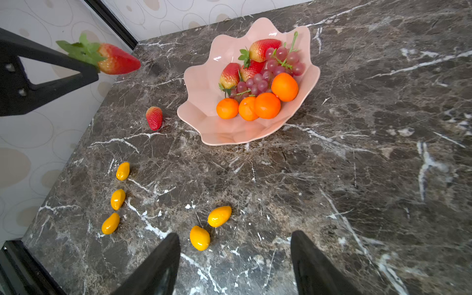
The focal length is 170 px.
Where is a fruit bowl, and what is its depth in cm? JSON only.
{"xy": [220, 131], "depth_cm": 29.9}
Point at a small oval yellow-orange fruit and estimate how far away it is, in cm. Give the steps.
Position in the image: (220, 214)
Edges: (209, 223), (230, 207)
Size in pixels = √((230 - 209)² + (223 - 207)²) = 26 px
Physical size ≈ 3.9 cm
Depth = focal length · physical size / size in pixels = 170 · 3.9 / 26 = 25.5 cm
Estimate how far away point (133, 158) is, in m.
0.408
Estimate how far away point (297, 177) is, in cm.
25.0
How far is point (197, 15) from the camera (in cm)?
52.1
